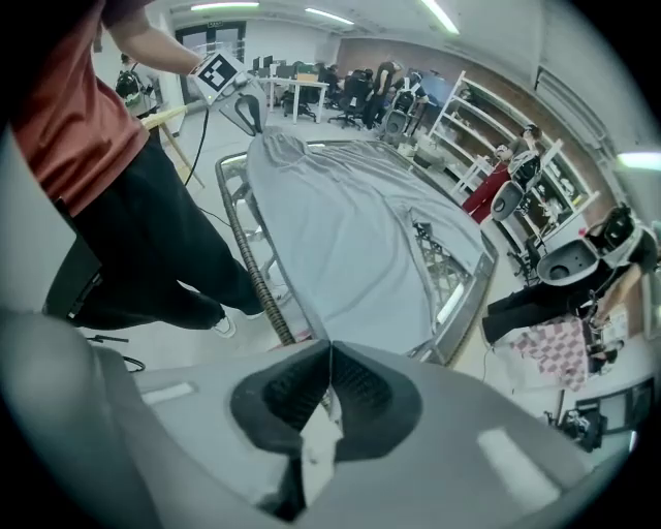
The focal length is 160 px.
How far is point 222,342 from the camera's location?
29.10 inches

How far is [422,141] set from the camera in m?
2.146

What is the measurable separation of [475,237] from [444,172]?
345.4 cm

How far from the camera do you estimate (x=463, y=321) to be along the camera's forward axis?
246 mm

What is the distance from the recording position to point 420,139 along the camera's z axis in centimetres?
221.4

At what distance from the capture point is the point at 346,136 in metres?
2.262

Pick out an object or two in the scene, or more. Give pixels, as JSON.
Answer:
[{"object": "pants", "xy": [351, 239]}]

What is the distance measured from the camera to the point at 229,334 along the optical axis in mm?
671

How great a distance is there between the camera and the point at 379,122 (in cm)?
263.2

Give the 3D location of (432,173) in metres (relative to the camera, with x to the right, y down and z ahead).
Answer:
(1.834, -1.670, 2.304)

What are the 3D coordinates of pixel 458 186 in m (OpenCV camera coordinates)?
(1.863, -1.151, 1.773)

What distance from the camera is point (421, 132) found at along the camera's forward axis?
9.115 ft
